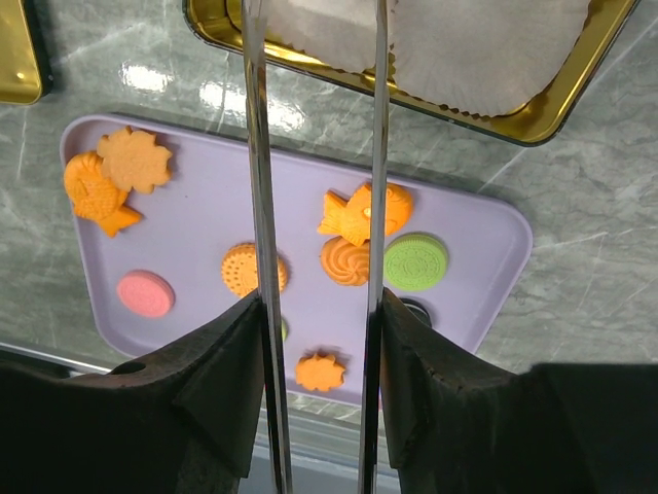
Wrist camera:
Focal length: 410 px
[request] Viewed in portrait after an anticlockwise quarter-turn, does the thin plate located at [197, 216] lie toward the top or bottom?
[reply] bottom
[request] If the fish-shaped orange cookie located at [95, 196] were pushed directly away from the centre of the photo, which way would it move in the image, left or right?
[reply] left
